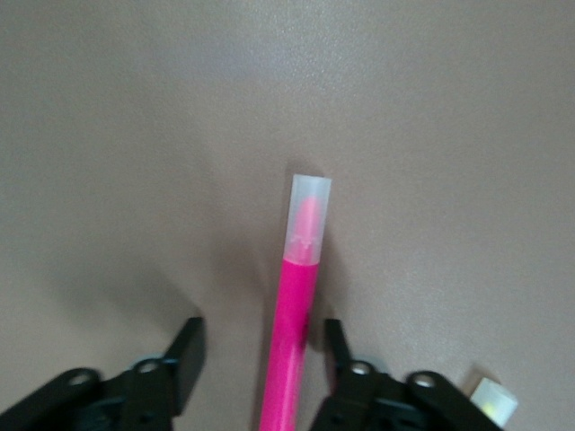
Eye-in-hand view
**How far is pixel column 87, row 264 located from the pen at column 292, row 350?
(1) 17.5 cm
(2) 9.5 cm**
2

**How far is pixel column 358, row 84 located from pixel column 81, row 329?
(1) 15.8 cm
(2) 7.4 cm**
1

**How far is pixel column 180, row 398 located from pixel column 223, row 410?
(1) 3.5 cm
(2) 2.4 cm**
1

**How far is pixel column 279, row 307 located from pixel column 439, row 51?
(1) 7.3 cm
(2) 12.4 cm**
2

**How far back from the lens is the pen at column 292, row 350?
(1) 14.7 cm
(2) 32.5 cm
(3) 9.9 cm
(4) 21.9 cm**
1

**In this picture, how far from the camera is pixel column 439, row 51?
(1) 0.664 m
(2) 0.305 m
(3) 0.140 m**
3

